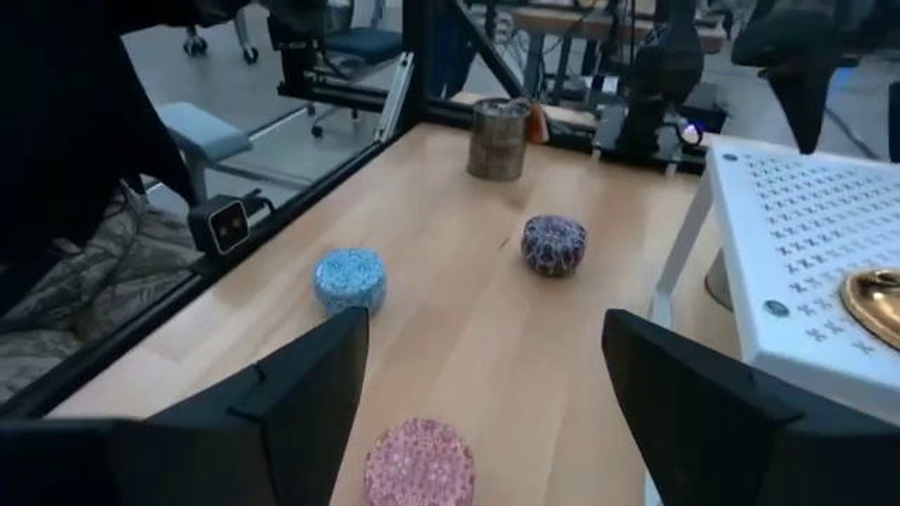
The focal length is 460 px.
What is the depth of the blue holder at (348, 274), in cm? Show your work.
Real size ≈ 5.8 cm
Opposite edges: (314, 282), (386, 282)
Apparent size = 386 - 314 = 72 px
Depth = focal length × real size / apparent size = 460 × 5.8 / 72 = 37.1 cm
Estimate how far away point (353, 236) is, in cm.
49.1
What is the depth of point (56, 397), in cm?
31.2
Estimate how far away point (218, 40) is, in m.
3.828
